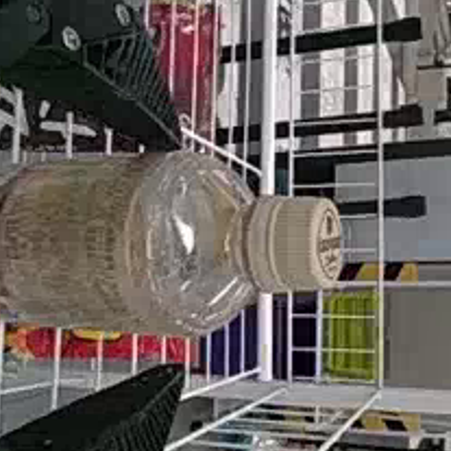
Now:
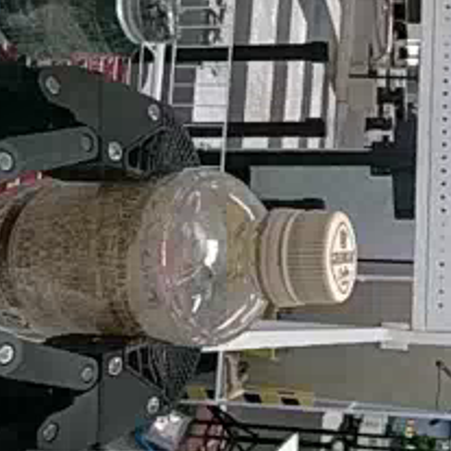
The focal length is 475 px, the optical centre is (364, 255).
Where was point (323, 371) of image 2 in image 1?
[428, 389]
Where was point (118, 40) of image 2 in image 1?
out of view
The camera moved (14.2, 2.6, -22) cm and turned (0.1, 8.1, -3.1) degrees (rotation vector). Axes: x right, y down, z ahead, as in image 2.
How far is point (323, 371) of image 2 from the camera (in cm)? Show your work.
In image 1: (428, 389)
Lens distortion: small
Without the rotation = (428, 389) rotated by (-0.1, -8.1, 3.1) degrees = (353, 390)
Disparity in x = 353 - 323 = 30 px
Pixels from centre = 353 - 364 = -11 px
Depth = (focal length * move right - pixels from centre * move ahead) / disparity = (475 * 14.2 - (-11) * (-22)) / 30 = (6745 - 242) / 30 = 6503 / 30 = 216.8 cm
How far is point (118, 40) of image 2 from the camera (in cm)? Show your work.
In image 1: out of view, so can't triangulate
Depth ~ 38.3 cm
